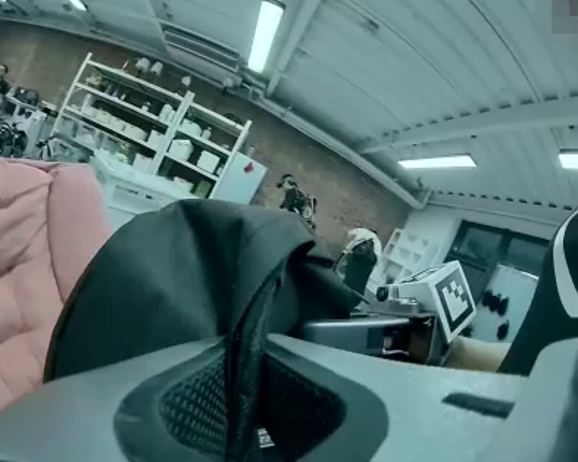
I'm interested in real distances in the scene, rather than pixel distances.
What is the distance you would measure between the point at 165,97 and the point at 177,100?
0.787 ft

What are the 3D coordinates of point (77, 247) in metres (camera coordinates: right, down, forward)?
(-0.509, 0.045, 0.389)

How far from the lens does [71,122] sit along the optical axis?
2.268 m

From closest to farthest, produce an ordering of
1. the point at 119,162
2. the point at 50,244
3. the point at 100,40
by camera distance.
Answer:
1. the point at 50,244
2. the point at 119,162
3. the point at 100,40

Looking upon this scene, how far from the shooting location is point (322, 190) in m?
4.332

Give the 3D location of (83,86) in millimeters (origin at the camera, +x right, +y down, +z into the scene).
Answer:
(-3232, -2449, 2246)

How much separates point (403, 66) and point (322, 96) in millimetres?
1526

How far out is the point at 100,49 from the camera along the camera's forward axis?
2505 millimetres

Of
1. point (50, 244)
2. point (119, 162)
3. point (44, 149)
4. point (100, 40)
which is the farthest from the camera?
point (100, 40)

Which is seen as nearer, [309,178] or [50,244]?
[50,244]

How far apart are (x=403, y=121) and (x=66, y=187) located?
3.664 meters

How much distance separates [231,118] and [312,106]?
4.997ft

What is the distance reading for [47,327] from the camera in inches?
12.00

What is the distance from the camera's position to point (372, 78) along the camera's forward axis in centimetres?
240.6

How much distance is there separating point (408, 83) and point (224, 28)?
245.8 cm

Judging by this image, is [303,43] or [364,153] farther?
[364,153]

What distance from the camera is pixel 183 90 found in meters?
3.082

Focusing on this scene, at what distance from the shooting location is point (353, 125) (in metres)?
3.728

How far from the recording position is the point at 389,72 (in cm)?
218.0

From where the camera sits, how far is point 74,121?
228.3 centimetres

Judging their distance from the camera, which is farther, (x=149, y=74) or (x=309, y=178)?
(x=309, y=178)

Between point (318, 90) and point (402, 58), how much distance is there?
153.9 cm

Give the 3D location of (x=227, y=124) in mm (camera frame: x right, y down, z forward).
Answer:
(-898, -1653, 3112)
